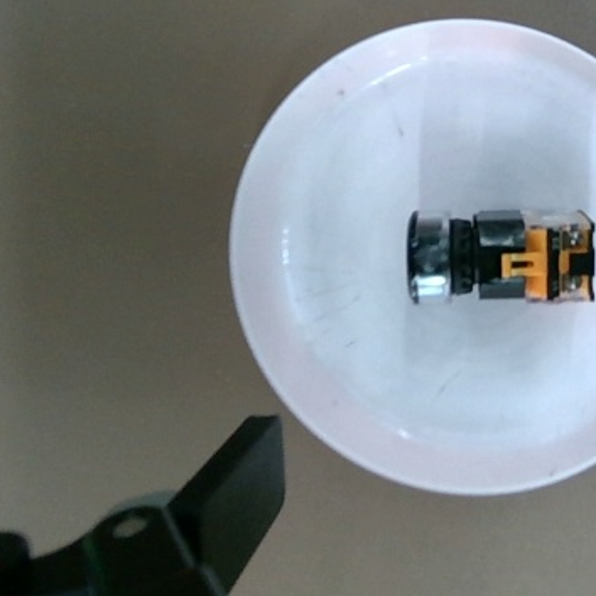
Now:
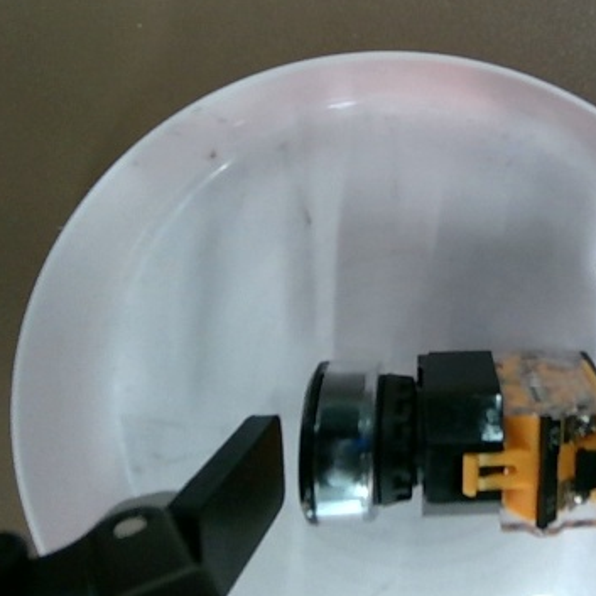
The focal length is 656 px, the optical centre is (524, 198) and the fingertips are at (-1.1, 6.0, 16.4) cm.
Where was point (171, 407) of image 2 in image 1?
[317, 258]
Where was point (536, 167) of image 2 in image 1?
[544, 92]
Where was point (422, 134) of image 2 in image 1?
[471, 73]
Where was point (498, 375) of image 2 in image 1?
[524, 218]
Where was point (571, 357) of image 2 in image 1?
[571, 211]
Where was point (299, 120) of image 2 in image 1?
[393, 68]
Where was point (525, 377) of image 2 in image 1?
[540, 218]
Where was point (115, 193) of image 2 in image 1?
[283, 121]
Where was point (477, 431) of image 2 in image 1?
[510, 241]
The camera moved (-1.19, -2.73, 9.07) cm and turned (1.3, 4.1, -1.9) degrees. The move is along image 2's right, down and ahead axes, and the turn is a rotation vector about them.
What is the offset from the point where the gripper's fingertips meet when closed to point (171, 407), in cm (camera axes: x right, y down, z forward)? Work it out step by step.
In image 1: (317, 258)
Lens distortion: small
Without the rotation = (317, 258) rotated by (-1.3, -4.1, 1.9) degrees = (261, 267)
Parallax in y = 267 - 407 = -140 px
Pixels from centre = 267 - 198 = 69 px
Depth = (focal length × move down - pixels from centre × move ahead) / parallax = (656 × (-2.73) - 69 × 9.07) / (-140) = (-1790.88 - 625.83) / (-140) = -2416.71 / (-140) = 17.3 cm
Right of the camera = (x - centre x) × depth / focal length = (171 - 524) × 17.3 / 656 = -9.3 cm
Down from the camera = (y - centre y) × depth / focal length = (407 - 198) × 17.3 / 656 = 5.5 cm
From the fingertips = (right, down, depth) - fingertips = (-9.3, 5.5, 17.3) - (-1.1, 6.0, 16.4) = (-8.2, -0.5, 0.9) cm
Would the fingertips close on that exact spot? no
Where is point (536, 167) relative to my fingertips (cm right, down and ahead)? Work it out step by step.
In image 1: (544, 92)
Lens distortion: small
Without the rotation = (544, 92) rotated by (-1.3, -4.1, 1.9) degrees = (500, 107)
Parallax in y = 107 - 167 = -60 px
Pixels from centre = 107 - 198 = -91 px
Depth = (focal length × move down - pixels from centre × move ahead) / parallax = (656 × (-2.73) - (-91) × 9.07) / (-60) = (-1790.88 - (-825.37)) / (-60) = -965.51 / (-60) = 16.1 cm
Right of the camera = (x - centre x) × depth / focal length = (536 - 524) × 16.1 / 656 = 0.3 cm
Down from the camera = (y - centre y) × depth / focal length = (167 - 198) × 16.1 / 656 = -0.8 cm
From the fingertips = (right, down, depth) - fingertips = (0.3, -0.8, 16.1) - (-1.1, 6.0, 16.4) = (1.4, -6.8, -0.3) cm
Would the fingertips close on that exact spot? no
